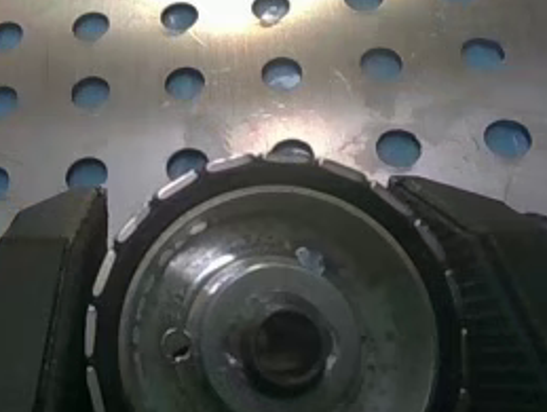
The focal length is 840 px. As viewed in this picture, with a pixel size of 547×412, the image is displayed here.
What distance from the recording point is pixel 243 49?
5.07 inches

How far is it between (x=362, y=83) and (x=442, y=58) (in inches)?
0.50

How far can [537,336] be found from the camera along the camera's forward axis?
0.246 feet

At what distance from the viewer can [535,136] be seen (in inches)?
4.69

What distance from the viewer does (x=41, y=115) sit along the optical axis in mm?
123

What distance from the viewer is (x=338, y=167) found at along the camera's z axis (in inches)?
3.55

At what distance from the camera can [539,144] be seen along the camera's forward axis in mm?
118

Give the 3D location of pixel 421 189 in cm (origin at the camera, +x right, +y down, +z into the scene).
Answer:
(1.8, -0.2, 10.5)

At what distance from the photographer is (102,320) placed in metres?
0.086

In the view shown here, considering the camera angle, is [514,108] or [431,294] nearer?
[431,294]

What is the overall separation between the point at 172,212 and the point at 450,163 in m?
0.045

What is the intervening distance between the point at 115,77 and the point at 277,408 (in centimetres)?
6.4

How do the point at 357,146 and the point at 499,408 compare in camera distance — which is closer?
the point at 499,408

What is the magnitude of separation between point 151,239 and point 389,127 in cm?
4.6

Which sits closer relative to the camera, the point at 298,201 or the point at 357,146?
the point at 298,201

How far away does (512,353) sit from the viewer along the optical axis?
0.256ft

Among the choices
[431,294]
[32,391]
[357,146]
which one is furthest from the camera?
[357,146]

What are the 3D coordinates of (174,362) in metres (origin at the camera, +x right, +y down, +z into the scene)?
(-0.010, 0.016, 0.086)

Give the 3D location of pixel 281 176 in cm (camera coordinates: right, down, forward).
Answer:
(0.1, -0.3, 9.0)

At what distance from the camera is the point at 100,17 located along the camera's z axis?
0.134 metres

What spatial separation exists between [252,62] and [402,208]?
47 millimetres

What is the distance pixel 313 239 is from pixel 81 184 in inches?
1.66

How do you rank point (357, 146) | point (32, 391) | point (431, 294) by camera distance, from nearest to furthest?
point (32, 391) → point (431, 294) → point (357, 146)
